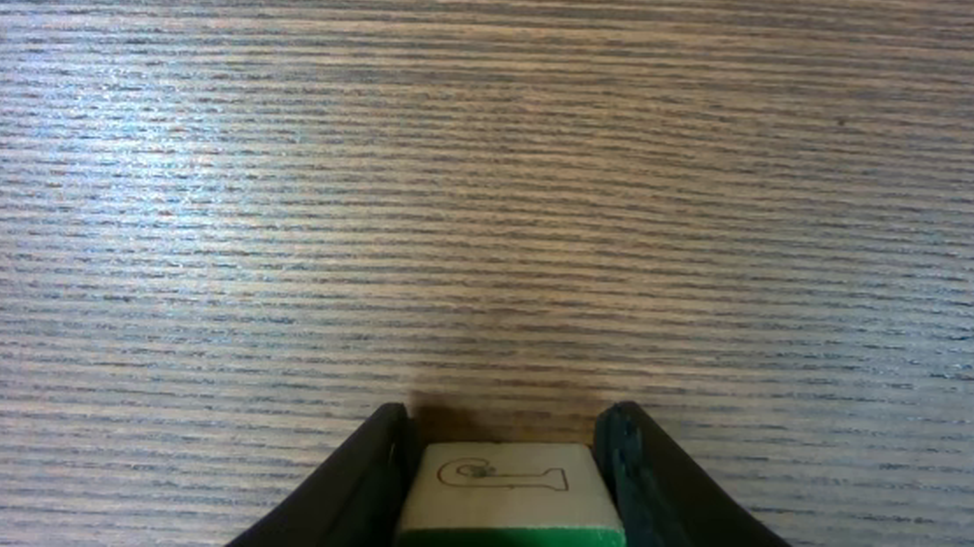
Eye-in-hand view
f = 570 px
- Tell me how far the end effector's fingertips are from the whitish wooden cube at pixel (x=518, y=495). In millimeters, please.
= 17
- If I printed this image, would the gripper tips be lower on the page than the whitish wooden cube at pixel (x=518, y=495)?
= no
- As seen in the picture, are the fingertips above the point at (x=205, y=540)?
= yes
